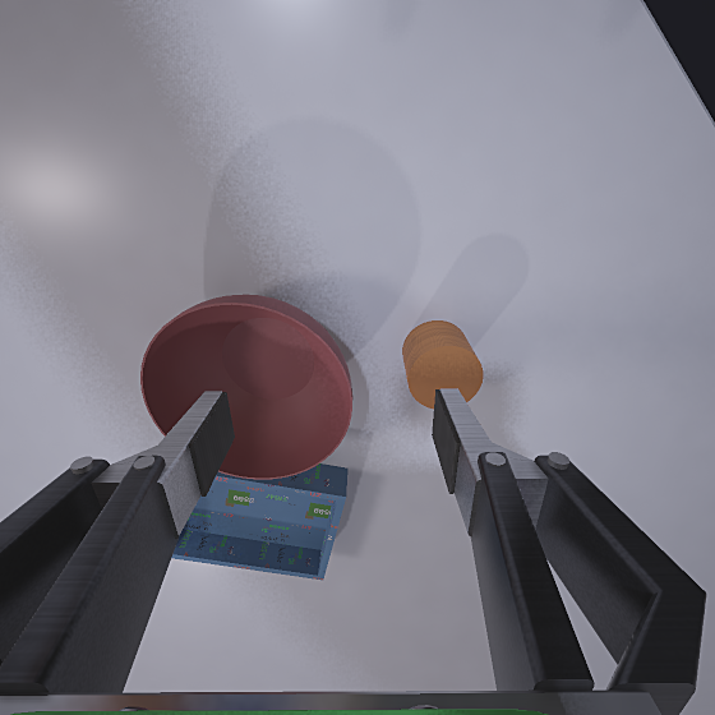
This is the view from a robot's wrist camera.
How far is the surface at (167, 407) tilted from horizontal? 81 deg.
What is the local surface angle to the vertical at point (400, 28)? 90 deg.
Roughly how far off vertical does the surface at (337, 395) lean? 31 deg.
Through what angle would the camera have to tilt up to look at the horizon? 62 deg.
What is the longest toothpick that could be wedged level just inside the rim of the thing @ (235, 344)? 0.10m.
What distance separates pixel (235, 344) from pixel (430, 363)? 0.11m.
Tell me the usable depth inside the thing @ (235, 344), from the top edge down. 0.04m.
